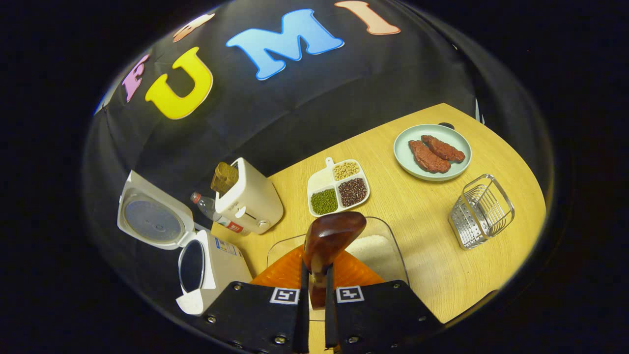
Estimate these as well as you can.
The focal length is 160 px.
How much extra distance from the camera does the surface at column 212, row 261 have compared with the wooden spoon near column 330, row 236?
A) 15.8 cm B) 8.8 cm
A) 15.8 cm
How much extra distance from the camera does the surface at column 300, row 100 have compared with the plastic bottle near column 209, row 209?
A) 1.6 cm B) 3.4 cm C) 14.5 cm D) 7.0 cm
C) 14.5 cm
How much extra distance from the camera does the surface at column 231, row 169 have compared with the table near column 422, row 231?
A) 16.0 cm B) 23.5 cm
A) 16.0 cm
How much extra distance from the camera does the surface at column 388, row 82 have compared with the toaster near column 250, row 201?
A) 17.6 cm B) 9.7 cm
B) 9.7 cm
